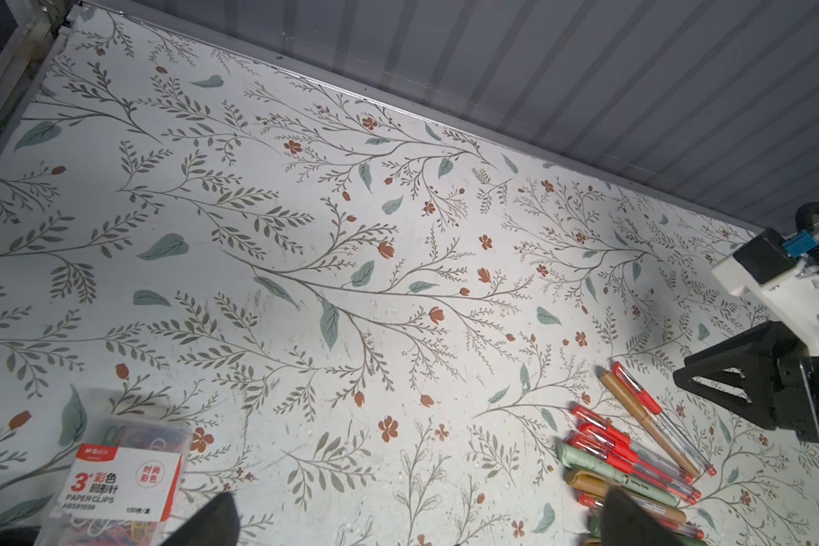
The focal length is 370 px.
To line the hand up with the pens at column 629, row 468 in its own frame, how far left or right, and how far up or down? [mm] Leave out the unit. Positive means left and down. -201, 199
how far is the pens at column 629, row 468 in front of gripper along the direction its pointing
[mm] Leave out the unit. 178
